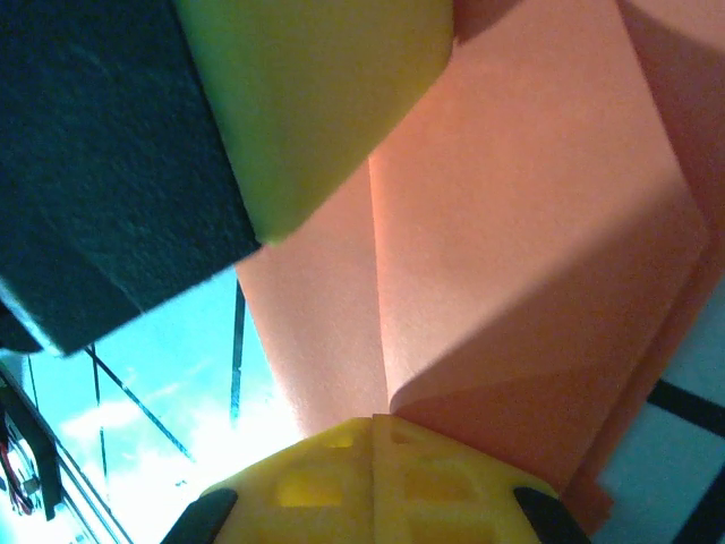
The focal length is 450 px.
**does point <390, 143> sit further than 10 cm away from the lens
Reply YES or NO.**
NO.

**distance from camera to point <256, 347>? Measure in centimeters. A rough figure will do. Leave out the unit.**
12

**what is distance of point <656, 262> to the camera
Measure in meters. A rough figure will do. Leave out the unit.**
0.06

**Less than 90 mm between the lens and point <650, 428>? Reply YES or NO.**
YES.

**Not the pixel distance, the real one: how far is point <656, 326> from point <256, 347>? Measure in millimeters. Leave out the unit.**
90

